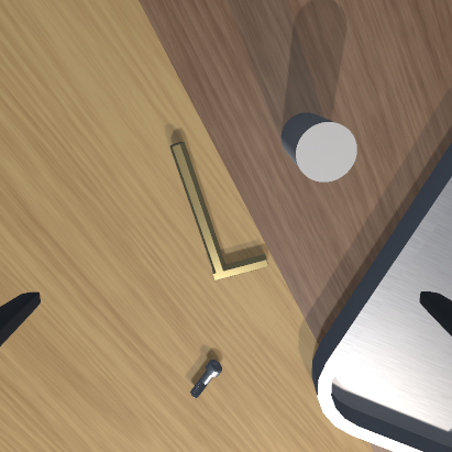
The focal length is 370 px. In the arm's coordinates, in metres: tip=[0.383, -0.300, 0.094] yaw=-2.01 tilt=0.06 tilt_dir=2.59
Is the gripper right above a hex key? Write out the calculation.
Hex key: at (206, 220)
Spot straight below the gripper: (229, 194)
Offset right in the image ≈ -0.012 m
Offset up in the image ≈ -0.012 m
Image right, in the arm's axes = (cos(yaw), sin(yaw)) = (cos(-2.01), sin(-2.01)) = (-0.425, -0.905)
Image up, in the arm's axes = (-sin(yaw), cos(yaw)) = (0.905, -0.425)
Move = offset right * image right + offset up * image up = -0.012 * (-0.425, -0.905) + (-0.012) * (0.905, -0.425) = (-0.006, 0.016) m
Goal = tip + move = (0.383, -0.300) + (-0.006, 0.016) = (0.377, -0.284) m
Distance to move = sqrt((-0.006)^2 + 0.016^2) = 0.017 m
Lined up (within 0.02 m)? 0.017 < 0.02, so yes
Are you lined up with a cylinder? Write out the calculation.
Cylinder: at (319, 146)
Spot straight below the gripper: (229, 194)
Offset right in the image ≈ 0.035 m
Offset up in the image ≈ 0.032 m
Image right, in the arm's axes = (cos(yaw), sin(yaw)) = (cos(-2.01), sin(-2.01)) = (-0.425, -0.905)
Image up, in the arm's axes = (-sin(yaw), cos(yaw)) = (0.905, -0.425)
Move = offset right * image right + offset up * image up = 0.035 * (-0.425, -0.905) + 0.032 * (0.905, -0.425) = (0.014, -0.045) m
Goal = tip + move = (0.383, -0.300) + (0.014, -0.045) = (0.397, -0.345) m
Distance to move = sqrt(0.014^2 + (-0.045)^2) = 0.047 m
Lined up (within 0.02 m)? 0.047 >= 0.02, so no
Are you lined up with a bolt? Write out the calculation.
Bolt: at (207, 377)
Spot straight below the gripper: (229, 194)
Offset right in the image ≈ -0.014 m
Offset up in the image ≈ -0.111 m
Image right, in the arm's axes = (cos(yaw), sin(yaw)) = (cos(-2.01), sin(-2.01)) = (-0.425, -0.905)
Image up, in the arm's axes = (-sin(yaw), cos(yaw)) = (0.905, -0.425)
Move = offset right * image right + offset up * image up = -0.014 * (-0.425, -0.905) + (-0.111) * (0.905, -0.425) = (-0.095, 0.060) m
Goal = tip + move = (0.383, -0.300) + (-0.095, 0.060) = (0.288, -0.240) m
Distance to move = sqrt((-0.095)^2 + 0.060^2) = 0.112 m
Lined up (within 0.02 m)? 0.112 >= 0.02, so no
